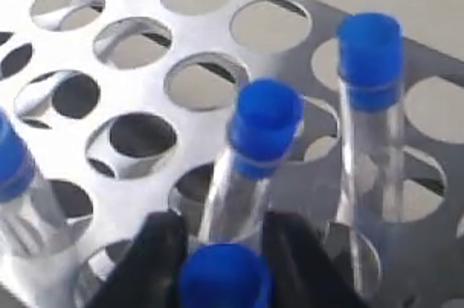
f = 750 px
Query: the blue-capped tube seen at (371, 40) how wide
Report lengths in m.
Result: It's about 0.011 metres across.
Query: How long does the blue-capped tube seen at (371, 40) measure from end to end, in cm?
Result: I'd put the blue-capped tube seen at (371, 40) at 5.1 centimetres.
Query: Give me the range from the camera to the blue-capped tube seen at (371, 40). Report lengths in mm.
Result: Close to 133 millimetres.
